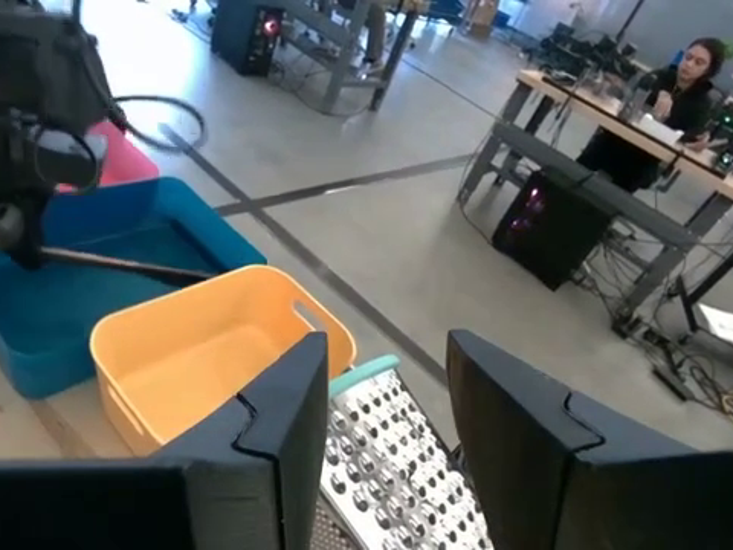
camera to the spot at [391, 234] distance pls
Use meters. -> 2.51
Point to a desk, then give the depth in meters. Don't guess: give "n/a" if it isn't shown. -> [640, 126], 2.46m
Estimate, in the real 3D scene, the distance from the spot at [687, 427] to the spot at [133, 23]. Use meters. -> 4.09
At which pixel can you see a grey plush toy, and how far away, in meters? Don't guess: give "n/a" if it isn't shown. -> n/a
